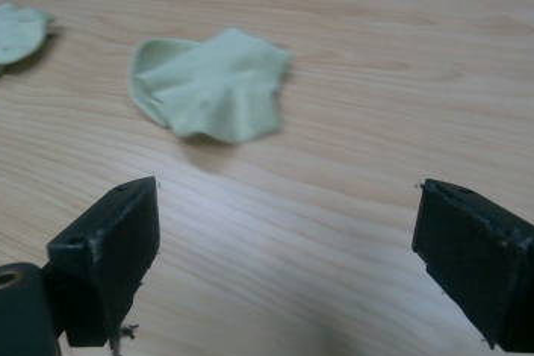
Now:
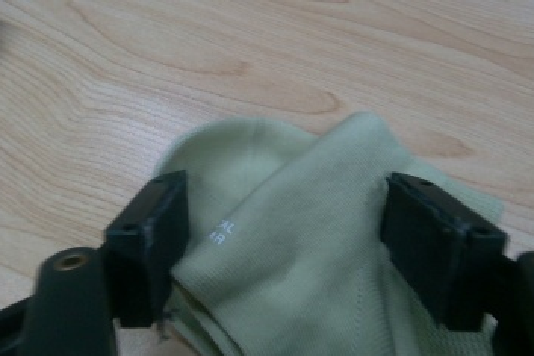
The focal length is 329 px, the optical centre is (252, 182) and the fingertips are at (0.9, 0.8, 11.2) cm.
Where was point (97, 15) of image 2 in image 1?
[110, 19]
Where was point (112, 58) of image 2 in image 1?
[117, 34]
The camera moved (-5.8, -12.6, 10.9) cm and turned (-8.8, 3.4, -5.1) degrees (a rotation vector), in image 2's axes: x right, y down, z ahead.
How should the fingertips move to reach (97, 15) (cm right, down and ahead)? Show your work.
Match in image 1: (110, 19)
Lens distortion: small
Without the rotation = (110, 19) rotated by (8.8, -3.4, 5.1) degrees = (90, -71)
Parallax in y = -71 - 15 = -86 px
Pixels from centre = -71 - 182 = -253 px
Depth = (focal length × move down - pixels from centre × move ahead) / parallax = (329 × (-12.6) - (-253) × 10.9) / (-86) = (-4145.4 - (-2757.7)) / (-86) = -1387.7 / (-86) = 16.1 cm
Right of the camera = (x - centre x) × depth / focal length = (97 - 252) × 16.1 / 329 = -7.6 cm
Down from the camera = (y - centre y) × depth / focal length = (15 - 182) × 16.1 / 329 = -8.2 cm
From the fingertips = (right, down, depth) - fingertips = (-7.6, -8.2, 16.1) - (0.9, 0.8, 11.2) = (-8.5, -9.0, 4.9) cm
Would the fingertips close on that exact spot? no
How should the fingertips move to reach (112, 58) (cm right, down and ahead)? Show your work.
Match in image 1: (117, 34)
Lens distortion: small
Without the rotation = (117, 34) rotated by (8.8, -3.4, 5.1) degrees = (98, -51)
Parallax in y = -51 - 58 = -109 px
Pixels from centre = -51 - 182 = -233 px
Depth = (focal length × move down - pixels from centre × move ahead) / parallax = (329 × (-12.6) - (-233) × 10.9) / (-109) = (-4145.4 - (-2539.7)) / (-109) = -1605.7 / (-109) = 14.7 cm
Right of the camera = (x - centre x) × depth / focal length = (112 - 252) × 14.7 / 329 = -6.3 cm
Down from the camera = (y - centre y) × depth / focal length = (58 - 182) × 14.7 / 329 = -5.5 cm
From the fingertips = (right, down, depth) - fingertips = (-6.3, -5.5, 14.7) - (0.9, 0.8, 11.2) = (-7.2, -6.3, 3.5) cm
Would the fingertips close on that exact spot? no
